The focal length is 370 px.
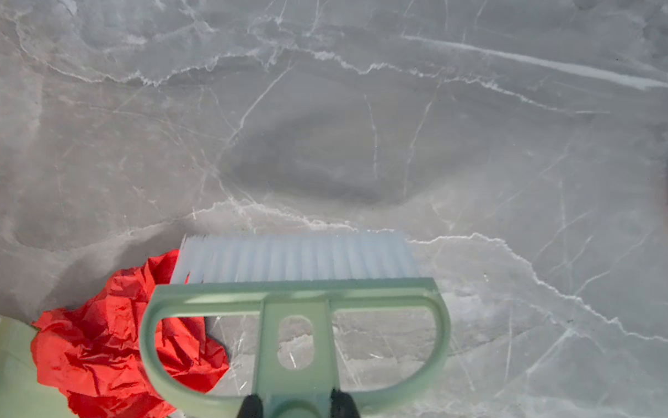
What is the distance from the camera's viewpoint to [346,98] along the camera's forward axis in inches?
8.13

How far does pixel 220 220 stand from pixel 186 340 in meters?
0.063

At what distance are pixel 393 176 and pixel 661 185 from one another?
0.126 m

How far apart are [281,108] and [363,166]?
0.056 meters

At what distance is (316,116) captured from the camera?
0.207 metres

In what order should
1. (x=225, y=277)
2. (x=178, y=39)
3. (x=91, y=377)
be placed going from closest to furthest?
(x=225, y=277) < (x=91, y=377) < (x=178, y=39)

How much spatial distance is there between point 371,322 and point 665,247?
14.4cm

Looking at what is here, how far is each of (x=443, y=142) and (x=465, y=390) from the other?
0.390 ft

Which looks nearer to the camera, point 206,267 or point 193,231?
point 206,267

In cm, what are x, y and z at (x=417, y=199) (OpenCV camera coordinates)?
(4.3, -0.5, 20.2)

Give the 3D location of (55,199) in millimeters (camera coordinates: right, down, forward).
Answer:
(-172, -5, 213)

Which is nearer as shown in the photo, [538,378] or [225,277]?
[225,277]

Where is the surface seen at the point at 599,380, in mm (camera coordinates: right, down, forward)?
(125, 77, 194)

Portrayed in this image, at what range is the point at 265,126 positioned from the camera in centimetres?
20.8

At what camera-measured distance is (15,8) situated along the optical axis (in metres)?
0.221

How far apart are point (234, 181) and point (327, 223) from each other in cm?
5.8

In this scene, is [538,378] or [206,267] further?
[538,378]

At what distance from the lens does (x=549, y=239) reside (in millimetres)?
198

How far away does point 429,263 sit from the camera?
20.0cm

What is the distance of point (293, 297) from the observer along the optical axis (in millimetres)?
112

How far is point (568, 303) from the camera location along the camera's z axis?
19.6 cm

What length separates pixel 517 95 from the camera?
0.663ft

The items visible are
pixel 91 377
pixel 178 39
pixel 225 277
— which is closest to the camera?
pixel 225 277
